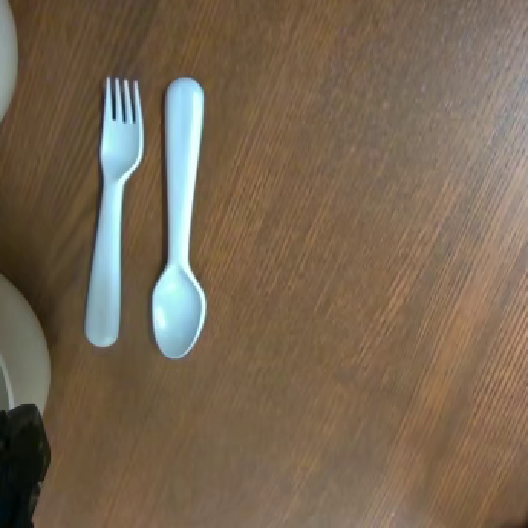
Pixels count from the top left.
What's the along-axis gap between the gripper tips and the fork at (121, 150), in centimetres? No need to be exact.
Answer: 22 cm
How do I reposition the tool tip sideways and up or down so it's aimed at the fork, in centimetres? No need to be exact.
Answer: Left 10 cm; up 0 cm
